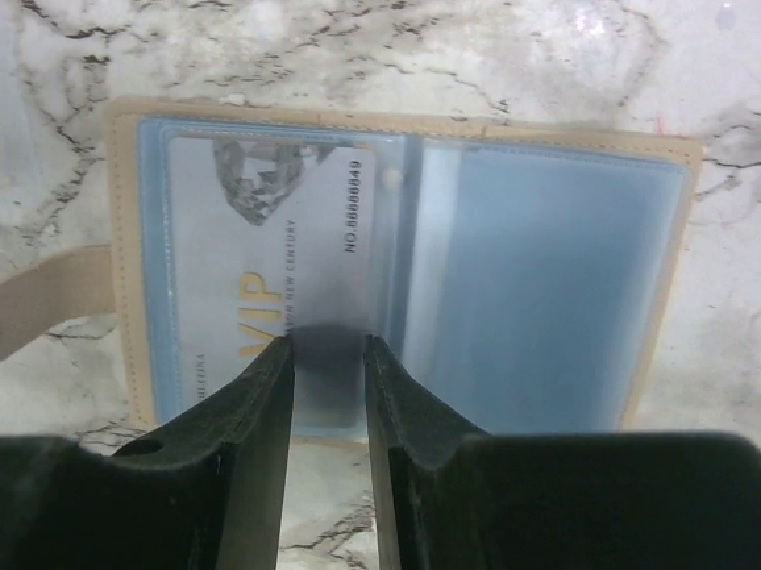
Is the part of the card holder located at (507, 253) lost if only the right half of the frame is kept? No
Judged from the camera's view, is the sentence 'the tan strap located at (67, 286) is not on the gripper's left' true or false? False
